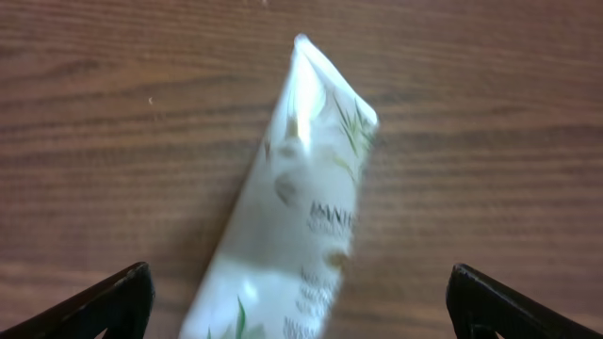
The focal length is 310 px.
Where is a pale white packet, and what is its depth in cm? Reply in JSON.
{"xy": [267, 295], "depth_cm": 15.7}
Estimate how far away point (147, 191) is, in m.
0.170
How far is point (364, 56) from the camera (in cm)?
18.5
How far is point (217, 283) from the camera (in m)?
0.160
